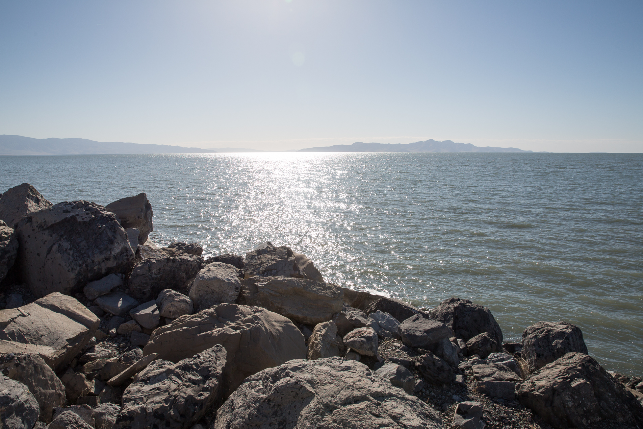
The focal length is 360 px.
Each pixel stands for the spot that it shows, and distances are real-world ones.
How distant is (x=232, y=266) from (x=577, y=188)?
137ft

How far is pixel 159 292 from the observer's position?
656cm

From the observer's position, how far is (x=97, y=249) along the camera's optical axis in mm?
6258

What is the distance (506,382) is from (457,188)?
3679cm

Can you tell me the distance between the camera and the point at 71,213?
6365mm

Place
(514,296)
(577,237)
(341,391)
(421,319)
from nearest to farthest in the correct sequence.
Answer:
(341,391) < (421,319) < (514,296) < (577,237)

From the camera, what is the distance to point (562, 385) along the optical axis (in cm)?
445

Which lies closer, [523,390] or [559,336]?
[523,390]

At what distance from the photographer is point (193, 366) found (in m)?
3.82

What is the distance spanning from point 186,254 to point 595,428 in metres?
7.57

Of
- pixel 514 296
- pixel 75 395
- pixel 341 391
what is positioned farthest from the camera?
pixel 514 296

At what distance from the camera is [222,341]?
451cm

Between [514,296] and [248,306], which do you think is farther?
[514,296]

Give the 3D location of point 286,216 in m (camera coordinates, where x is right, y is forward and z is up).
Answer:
(-2.42, 24.57, -0.15)

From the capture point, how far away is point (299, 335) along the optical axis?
5160 millimetres

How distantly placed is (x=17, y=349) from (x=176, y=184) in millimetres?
45464

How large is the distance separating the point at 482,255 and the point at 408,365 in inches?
431

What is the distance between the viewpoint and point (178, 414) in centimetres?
336

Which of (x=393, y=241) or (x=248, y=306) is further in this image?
(x=393, y=241)

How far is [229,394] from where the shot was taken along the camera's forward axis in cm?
412

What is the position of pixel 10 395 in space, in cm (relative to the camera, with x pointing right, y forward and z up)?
(-244, 281, -142)

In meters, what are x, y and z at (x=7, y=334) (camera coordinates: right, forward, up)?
(-3.56, 4.07, -1.36)

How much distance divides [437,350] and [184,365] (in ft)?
12.7
